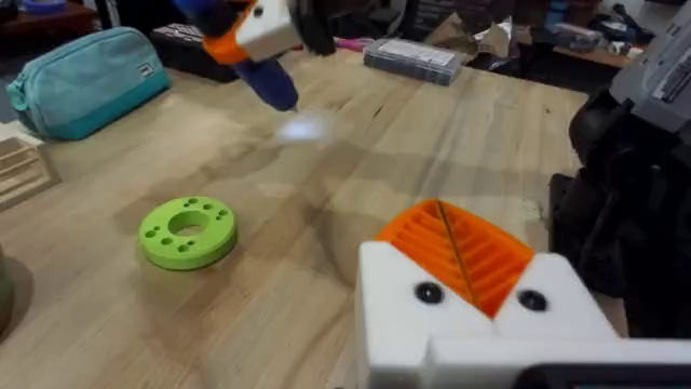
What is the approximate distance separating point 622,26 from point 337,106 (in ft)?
5.946

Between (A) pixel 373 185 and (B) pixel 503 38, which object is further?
(B) pixel 503 38

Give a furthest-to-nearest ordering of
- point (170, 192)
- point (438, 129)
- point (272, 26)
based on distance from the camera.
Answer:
point (438, 129), point (170, 192), point (272, 26)

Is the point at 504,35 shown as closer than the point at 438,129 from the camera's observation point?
No

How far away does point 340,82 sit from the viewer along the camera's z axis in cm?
75.5

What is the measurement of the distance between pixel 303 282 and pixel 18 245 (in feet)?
0.882

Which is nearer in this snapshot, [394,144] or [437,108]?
[394,144]

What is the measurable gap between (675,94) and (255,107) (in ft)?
1.724

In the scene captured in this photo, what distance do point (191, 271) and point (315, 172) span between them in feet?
0.677

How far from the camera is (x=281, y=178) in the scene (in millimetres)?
488

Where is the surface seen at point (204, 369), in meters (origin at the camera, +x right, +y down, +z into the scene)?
(-0.102, 0.126, 0.292)

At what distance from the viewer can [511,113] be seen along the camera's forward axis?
2.313ft

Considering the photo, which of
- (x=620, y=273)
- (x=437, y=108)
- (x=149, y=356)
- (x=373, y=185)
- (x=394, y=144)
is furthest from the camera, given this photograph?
(x=437, y=108)

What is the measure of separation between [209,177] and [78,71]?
236 mm

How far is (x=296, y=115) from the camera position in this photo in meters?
0.631

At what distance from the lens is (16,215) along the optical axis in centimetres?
39.9

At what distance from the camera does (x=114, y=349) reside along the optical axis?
297 mm

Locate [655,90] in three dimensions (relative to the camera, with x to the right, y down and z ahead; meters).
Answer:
(0.248, -0.086, 0.311)

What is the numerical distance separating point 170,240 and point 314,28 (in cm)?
23.1

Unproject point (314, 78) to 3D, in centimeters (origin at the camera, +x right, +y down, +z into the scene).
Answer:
(-5.3, -23.1, 75.8)

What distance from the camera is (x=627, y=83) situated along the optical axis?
0.341 meters

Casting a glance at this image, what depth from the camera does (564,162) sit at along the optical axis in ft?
1.920

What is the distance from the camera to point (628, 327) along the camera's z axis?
0.356 m
